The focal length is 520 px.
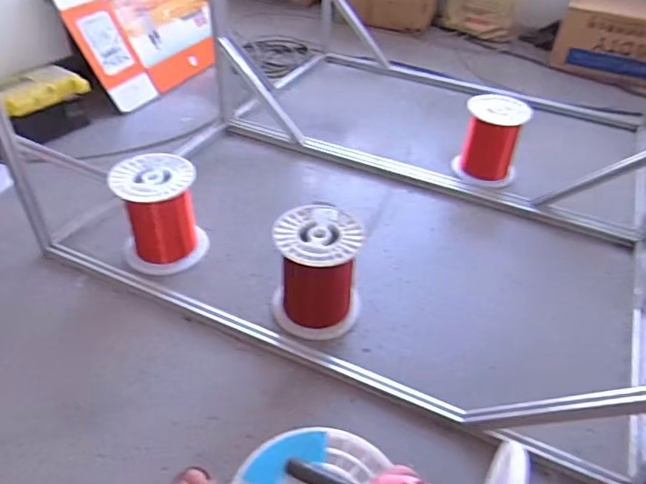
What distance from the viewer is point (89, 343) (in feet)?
3.875

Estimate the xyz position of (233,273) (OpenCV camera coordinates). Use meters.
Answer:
(-0.231, 0.080, 1.359)

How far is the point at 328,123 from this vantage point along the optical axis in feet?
6.365

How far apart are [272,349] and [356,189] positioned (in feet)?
2.223

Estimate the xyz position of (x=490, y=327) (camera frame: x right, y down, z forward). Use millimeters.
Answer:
(411, 210, 1270)

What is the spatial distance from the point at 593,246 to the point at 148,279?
1.231 m

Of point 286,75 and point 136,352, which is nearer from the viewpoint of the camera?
point 136,352

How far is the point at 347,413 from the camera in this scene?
104.3 centimetres

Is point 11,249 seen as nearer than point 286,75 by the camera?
Yes

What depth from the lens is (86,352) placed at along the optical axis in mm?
1164

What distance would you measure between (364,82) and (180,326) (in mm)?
1396

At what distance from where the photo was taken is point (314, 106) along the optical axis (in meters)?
2.044

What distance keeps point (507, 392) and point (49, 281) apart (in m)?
1.109

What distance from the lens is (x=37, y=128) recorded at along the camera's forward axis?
66.56 inches

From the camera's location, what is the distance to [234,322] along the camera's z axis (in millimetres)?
1221

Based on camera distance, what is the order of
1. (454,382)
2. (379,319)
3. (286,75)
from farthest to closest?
(286,75)
(379,319)
(454,382)

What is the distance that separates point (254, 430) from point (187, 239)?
555mm

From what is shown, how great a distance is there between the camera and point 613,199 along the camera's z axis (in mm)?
1589

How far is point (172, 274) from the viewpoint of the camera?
1.336 m

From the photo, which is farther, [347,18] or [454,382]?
[347,18]

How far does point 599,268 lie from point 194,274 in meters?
1.095

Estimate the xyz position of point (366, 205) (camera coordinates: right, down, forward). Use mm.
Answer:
(132, -112, 1582)

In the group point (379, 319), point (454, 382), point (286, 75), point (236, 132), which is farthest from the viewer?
point (286, 75)
